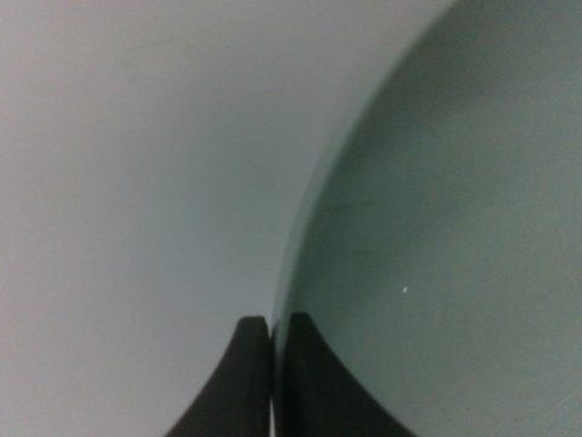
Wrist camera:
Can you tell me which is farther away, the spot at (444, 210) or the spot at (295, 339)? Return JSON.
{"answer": "spot at (444, 210)"}

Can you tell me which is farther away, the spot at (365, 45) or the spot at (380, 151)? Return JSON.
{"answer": "spot at (365, 45)"}

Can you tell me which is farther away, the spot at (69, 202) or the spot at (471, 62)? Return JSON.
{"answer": "spot at (69, 202)"}

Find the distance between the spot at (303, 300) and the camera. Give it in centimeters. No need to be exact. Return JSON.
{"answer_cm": 15}

